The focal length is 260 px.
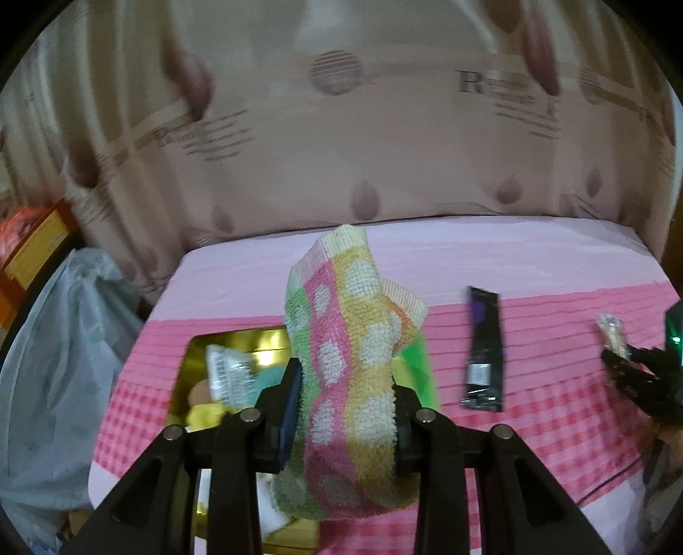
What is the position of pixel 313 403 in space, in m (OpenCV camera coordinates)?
(-0.010, 0.046, 0.102)

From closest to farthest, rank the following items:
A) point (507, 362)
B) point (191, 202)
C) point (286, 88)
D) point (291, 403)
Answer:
point (291, 403) → point (507, 362) → point (286, 88) → point (191, 202)

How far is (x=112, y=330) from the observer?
23.11 inches

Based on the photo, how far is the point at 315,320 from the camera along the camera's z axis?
12.4 centimetres

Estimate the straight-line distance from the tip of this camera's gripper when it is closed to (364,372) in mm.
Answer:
34

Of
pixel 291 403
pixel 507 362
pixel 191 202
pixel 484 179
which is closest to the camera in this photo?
pixel 291 403

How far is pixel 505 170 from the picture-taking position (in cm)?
36.8

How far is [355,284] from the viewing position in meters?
0.116

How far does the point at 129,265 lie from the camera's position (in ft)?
1.636

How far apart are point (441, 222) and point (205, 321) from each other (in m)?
0.452

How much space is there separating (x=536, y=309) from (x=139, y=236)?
735 millimetres

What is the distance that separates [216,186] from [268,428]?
49.5 cm

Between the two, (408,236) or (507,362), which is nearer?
(507,362)

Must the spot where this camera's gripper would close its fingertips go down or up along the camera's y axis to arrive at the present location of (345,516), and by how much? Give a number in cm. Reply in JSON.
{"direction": "down", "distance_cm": 5.3}

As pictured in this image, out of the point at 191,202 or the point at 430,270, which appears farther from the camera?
the point at 191,202

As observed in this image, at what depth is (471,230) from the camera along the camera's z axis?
0.426 metres

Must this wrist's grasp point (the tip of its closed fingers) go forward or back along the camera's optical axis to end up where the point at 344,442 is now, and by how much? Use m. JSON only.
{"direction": "back", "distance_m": 0.049}

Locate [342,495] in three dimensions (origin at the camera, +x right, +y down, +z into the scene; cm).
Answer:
(0.2, 7.4, 7.6)

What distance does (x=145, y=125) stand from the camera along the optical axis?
0.337 metres

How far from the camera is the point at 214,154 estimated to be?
0.394 meters

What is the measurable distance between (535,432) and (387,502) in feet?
0.761

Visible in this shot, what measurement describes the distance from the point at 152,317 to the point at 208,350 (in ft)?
0.834

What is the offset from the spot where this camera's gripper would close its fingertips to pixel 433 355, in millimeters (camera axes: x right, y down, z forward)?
(111, 37, 153)

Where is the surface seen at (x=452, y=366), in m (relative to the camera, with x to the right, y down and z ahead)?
(0.131, 0.082, 0.269)

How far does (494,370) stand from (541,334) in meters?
0.105

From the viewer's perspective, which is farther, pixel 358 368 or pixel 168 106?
pixel 168 106

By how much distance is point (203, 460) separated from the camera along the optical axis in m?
0.065
